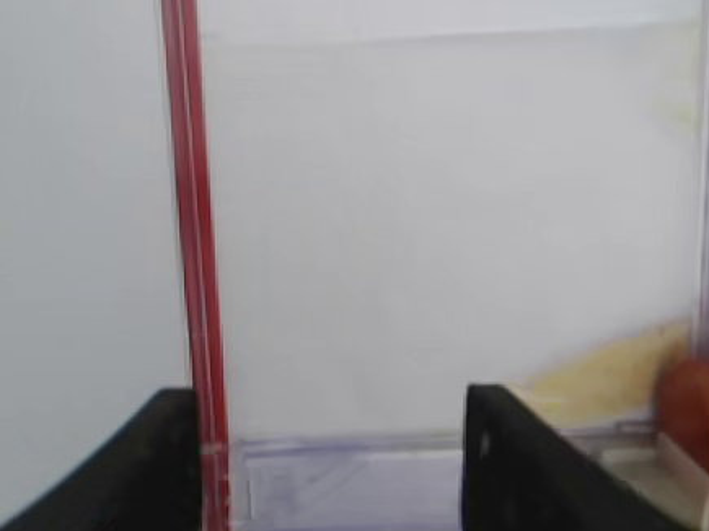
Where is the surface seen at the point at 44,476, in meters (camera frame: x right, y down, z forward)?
(-0.104, 0.071, 0.267)

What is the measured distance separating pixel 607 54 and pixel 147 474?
0.204 metres

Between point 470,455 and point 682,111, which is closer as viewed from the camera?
point 470,455

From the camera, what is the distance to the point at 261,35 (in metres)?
0.239

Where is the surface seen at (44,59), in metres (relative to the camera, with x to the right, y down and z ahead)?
(-0.093, -0.062, 0.238)

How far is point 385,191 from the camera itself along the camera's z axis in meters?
0.251

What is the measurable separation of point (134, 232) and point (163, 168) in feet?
0.074

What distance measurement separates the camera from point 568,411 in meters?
0.270

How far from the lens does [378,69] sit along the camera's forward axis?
0.796ft

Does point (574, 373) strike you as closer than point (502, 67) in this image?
No

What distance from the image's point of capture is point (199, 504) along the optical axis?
11.6 centimetres

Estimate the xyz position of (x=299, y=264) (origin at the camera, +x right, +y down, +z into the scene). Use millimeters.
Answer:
(-18, 0, 255)

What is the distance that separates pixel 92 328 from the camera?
25.6 cm

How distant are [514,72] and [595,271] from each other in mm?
69

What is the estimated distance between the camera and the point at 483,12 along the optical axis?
0.789 ft

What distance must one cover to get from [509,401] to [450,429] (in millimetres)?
163

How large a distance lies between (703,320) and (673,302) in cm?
1.2

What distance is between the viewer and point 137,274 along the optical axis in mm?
253

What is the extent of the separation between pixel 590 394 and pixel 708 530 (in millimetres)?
54

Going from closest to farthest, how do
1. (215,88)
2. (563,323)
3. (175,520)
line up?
(175,520) < (215,88) < (563,323)

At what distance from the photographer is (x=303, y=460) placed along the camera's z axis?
0.269 meters

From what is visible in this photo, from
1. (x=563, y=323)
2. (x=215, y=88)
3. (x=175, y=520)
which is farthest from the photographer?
(x=563, y=323)
